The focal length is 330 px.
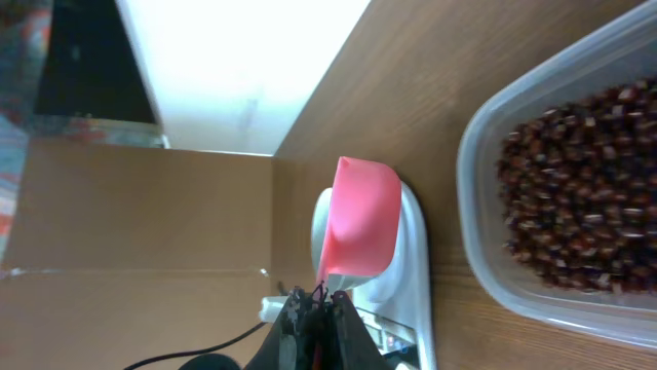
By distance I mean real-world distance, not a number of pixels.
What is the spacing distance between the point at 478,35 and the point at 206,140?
3.077ft

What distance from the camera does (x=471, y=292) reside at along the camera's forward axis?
0.285 meters

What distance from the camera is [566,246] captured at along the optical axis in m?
0.160

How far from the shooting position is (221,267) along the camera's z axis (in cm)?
109.8

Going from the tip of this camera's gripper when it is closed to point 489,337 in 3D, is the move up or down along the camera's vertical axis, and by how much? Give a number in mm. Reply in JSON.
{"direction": "down", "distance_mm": 87}

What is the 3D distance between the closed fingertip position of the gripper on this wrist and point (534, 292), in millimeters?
124

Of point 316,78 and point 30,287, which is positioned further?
point 30,287

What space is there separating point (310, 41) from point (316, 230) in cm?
37.3

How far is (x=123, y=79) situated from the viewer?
3.698 ft

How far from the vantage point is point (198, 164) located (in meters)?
1.155

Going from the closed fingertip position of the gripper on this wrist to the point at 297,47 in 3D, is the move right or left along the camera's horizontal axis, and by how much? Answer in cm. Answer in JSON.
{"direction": "left", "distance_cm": 5.4}

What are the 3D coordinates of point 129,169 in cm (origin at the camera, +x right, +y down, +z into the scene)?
(-64.0, -5.0, 108.3)

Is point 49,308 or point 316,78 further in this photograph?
point 49,308

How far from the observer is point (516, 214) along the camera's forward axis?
18.4 cm

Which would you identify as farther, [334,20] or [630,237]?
[334,20]

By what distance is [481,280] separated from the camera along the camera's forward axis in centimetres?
17.9

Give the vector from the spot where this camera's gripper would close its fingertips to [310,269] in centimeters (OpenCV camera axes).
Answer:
(-3.3, 14.9, 62.6)

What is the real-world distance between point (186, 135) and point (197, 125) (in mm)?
92

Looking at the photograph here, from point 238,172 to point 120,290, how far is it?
0.514 meters

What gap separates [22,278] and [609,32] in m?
1.293

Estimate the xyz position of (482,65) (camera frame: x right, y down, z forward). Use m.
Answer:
(0.137, -0.104, 0.289)

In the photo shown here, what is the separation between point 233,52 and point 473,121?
0.568m

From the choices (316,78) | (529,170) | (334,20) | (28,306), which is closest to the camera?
(529,170)

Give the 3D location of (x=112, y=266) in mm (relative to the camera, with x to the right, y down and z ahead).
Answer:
(-646, 249, 1002)

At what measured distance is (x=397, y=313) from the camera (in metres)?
0.350

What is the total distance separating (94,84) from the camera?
1.095 m

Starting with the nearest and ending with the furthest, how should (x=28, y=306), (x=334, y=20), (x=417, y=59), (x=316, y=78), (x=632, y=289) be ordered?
(x=632, y=289), (x=417, y=59), (x=334, y=20), (x=316, y=78), (x=28, y=306)
